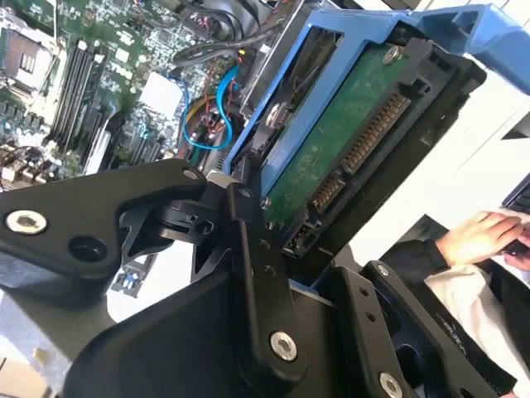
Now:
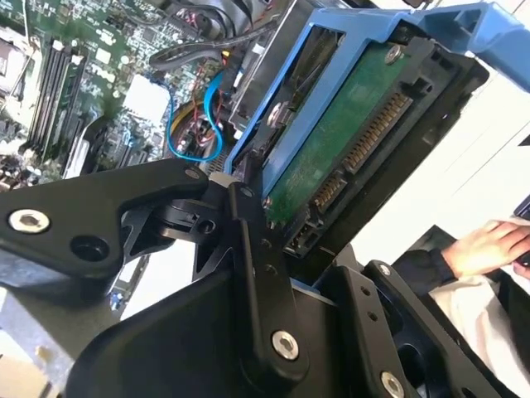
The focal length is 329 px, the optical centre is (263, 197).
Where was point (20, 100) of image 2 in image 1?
[45, 96]
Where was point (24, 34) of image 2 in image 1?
[52, 35]
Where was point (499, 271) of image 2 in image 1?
[491, 262]
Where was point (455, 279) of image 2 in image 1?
[448, 267]
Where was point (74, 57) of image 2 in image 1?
[96, 56]
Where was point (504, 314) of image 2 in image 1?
[497, 303]
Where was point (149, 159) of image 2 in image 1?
[162, 151]
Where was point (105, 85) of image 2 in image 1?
[123, 82]
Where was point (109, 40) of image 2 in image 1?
[128, 40]
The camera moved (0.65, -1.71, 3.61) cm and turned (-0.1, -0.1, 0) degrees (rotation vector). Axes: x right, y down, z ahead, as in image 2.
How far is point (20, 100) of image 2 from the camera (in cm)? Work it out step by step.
In image 1: (45, 96)
Lens distortion: small
With the camera's turn undone = (45, 96) rotated by (0.1, 0.1, 0) degrees = (46, 95)
Shift in x = 46 − 20 = 26 px
Pixels from centre = 46 − 263 = -217 px
Depth = (focal length × move right − pixels from centre × move ahead) ÷ shift = (329 × 0.65 − (-217) × 3.61) ÷ 26 = (213.85 − (-783.37)) ÷ 26 = 997.22 ÷ 26 = 38.4 cm
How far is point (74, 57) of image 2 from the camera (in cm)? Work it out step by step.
In image 1: (96, 56)
Lens distortion: small
With the camera's turn undone = (96, 56) rotated by (0.1, 0.1, 0) degrees = (97, 55)
Shift in x = 97 − 74 = 23 px
Pixels from centre = 97 − 263 = -166 px
Depth = (focal length × move right − pixels from centre × move ahead) ÷ shift = (329 × 0.65 − (-166) × 3.61) ÷ 23 = (213.85 − (-599.26)) ÷ 23 = 813.11 ÷ 23 = 35.4 cm
